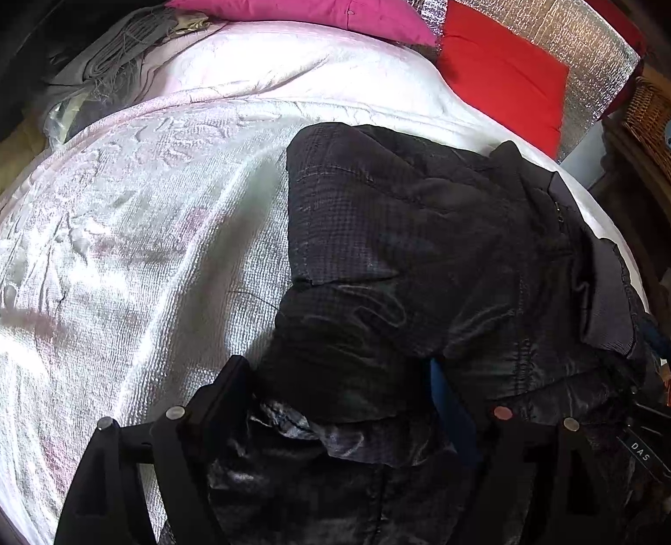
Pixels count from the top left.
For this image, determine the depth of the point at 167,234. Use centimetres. 14.7cm
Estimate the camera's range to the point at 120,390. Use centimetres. 9.2cm
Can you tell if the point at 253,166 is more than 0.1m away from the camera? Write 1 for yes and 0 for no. 1
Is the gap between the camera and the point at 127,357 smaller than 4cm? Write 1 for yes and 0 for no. 0
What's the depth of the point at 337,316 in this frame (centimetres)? 10.2cm
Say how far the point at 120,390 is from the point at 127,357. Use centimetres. 1.9cm
